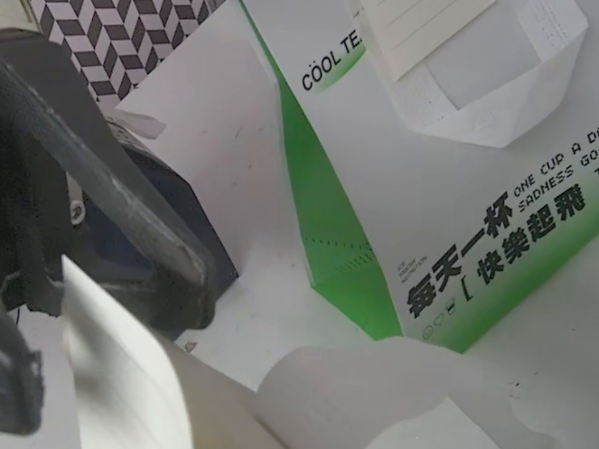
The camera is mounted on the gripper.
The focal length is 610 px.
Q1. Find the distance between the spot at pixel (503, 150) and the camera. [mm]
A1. 359 millimetres

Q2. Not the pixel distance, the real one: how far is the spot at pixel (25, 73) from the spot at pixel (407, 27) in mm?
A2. 210 millimetres

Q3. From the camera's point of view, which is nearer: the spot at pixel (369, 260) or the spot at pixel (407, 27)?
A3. The spot at pixel (407, 27)

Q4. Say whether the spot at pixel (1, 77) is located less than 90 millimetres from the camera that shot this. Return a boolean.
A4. False

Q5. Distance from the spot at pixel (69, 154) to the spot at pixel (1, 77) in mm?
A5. 30 millimetres

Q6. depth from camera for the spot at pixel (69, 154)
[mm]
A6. 121 millimetres

